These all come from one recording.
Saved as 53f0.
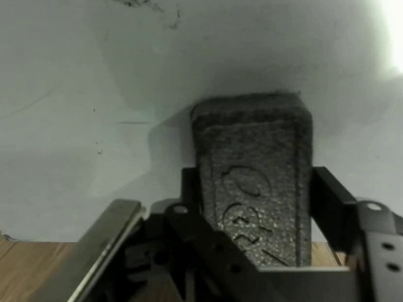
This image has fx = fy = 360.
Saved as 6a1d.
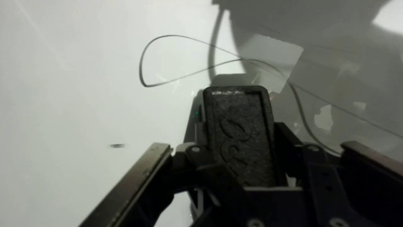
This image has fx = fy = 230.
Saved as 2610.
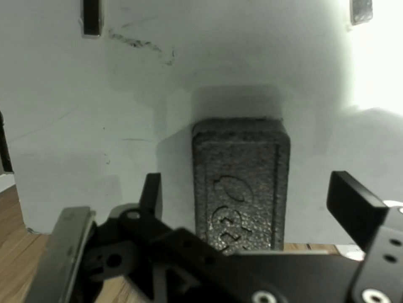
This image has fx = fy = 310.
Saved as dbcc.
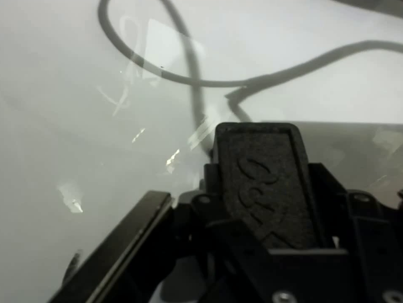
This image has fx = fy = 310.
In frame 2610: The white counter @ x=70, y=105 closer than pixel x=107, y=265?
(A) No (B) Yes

(A)

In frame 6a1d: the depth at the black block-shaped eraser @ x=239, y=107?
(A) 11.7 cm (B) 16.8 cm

(B)

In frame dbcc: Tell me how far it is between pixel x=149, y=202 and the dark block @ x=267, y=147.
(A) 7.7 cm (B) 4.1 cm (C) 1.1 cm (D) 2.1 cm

(A)

